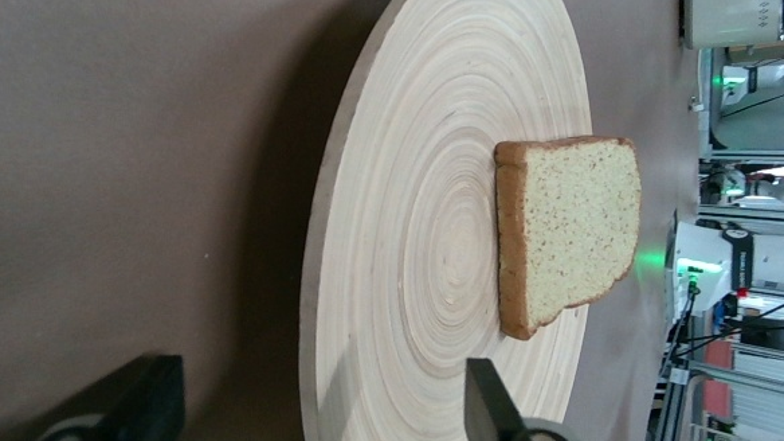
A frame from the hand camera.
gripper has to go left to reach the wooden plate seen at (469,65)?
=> No.
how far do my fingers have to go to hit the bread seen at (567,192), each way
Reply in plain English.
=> The gripper-frame move from the fingertips to the bread seen at (567,192) is 13.6 centimetres to the right, 3.8 centimetres up and 15.5 centimetres forward.
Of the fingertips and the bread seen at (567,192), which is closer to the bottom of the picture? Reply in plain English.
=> The fingertips are nearer the bottom of the picture than the bread seen at (567,192).
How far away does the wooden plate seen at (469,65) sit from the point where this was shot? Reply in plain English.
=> The distance from the camera to the wooden plate seen at (469,65) is 25.0 centimetres.
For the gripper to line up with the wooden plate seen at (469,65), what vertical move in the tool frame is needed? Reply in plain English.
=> To bring the jaws onto the wooden plate seen at (469,65) vertically in the wrist view, the gripper should travel 10.7 centimetres up.
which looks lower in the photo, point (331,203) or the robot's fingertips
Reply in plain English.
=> In the photo, the robot's fingertips appear lower than point (331,203).
